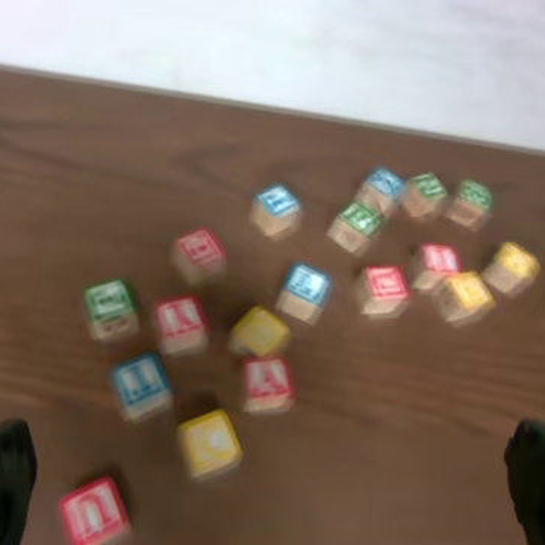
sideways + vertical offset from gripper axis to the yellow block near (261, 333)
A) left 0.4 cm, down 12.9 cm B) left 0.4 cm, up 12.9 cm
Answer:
A)
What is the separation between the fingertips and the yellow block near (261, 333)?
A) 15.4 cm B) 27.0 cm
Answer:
B)
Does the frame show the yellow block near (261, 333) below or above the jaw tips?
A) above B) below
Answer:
A)
